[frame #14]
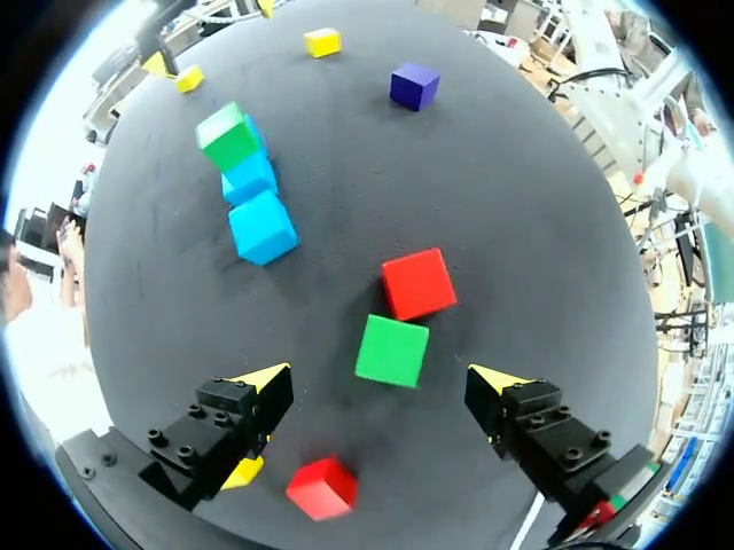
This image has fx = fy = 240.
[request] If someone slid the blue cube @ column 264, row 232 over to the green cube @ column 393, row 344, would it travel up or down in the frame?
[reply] Down
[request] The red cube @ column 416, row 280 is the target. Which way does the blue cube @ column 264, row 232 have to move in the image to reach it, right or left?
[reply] Right
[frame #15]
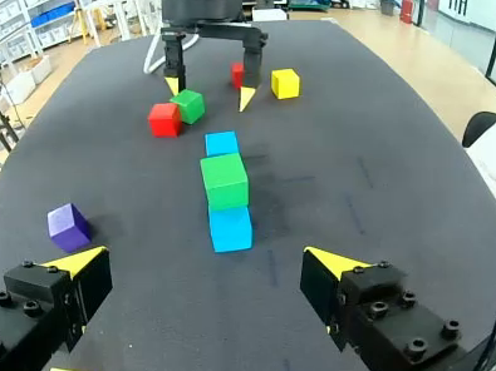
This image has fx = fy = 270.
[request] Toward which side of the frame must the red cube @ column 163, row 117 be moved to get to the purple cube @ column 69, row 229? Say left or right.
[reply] Left
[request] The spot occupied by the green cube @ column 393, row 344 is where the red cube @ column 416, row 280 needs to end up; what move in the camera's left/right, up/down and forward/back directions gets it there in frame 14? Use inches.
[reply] Left: 0.5 in, down: 1.2 in, back: 0.2 in
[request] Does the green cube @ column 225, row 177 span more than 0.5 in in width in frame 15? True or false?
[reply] True
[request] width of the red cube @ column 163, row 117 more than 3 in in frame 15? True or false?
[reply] False
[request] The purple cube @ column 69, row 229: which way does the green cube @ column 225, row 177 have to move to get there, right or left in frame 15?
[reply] Left
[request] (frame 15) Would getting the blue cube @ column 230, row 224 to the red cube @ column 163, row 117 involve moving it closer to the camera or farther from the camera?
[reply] Farther
